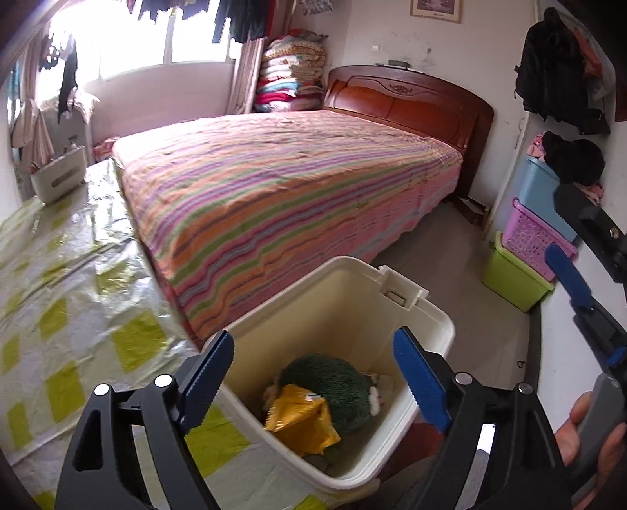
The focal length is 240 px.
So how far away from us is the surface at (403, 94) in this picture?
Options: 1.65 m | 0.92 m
1.65 m
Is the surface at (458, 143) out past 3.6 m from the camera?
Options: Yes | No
No
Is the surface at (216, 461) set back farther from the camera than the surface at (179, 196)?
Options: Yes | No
No
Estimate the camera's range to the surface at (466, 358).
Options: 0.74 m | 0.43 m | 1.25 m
0.74 m
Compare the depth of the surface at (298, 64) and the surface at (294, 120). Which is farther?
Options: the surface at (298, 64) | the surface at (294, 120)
the surface at (298, 64)
